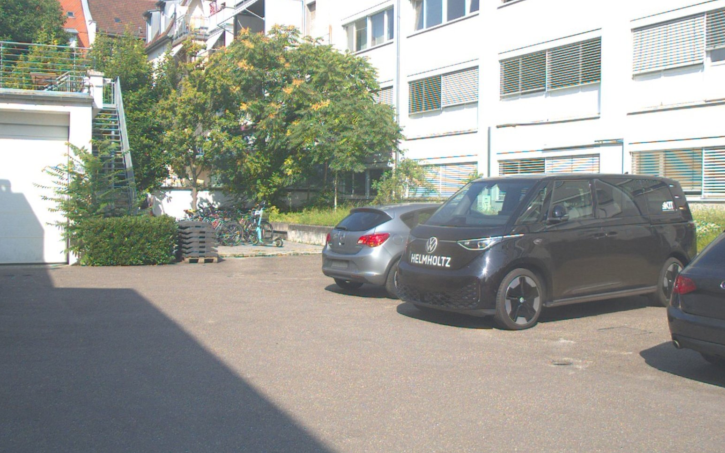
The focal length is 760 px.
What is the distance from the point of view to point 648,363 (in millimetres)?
7616

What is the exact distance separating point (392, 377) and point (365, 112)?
19714mm

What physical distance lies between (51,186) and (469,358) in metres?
14.6

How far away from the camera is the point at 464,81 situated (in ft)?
85.8

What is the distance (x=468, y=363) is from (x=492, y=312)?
1.84 metres

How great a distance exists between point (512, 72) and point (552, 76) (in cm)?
174

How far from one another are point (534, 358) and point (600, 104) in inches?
572

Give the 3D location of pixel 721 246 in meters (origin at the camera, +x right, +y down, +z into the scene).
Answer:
(3.25, 0.18, 6.94)

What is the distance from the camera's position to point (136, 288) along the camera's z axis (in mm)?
12990

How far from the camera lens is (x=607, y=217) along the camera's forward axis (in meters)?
10.3

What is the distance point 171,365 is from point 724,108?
606 inches

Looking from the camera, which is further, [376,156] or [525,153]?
[376,156]

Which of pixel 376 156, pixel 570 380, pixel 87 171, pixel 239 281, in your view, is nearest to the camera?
pixel 570 380

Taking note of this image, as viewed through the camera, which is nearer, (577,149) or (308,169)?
(577,149)

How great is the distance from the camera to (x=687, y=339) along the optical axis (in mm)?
6864

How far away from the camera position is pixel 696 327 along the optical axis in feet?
22.0

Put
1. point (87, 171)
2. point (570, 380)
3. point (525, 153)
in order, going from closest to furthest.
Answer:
point (570, 380) < point (87, 171) < point (525, 153)

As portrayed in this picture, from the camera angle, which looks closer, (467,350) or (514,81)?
(467,350)

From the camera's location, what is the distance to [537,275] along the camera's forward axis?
31.4 ft

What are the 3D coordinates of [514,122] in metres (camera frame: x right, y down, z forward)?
(4.84, -3.15, 24.10)

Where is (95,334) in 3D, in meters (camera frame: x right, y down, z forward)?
(-2.92, 1.13, 8.20)

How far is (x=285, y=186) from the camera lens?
2737cm

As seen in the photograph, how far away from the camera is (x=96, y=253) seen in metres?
17.0
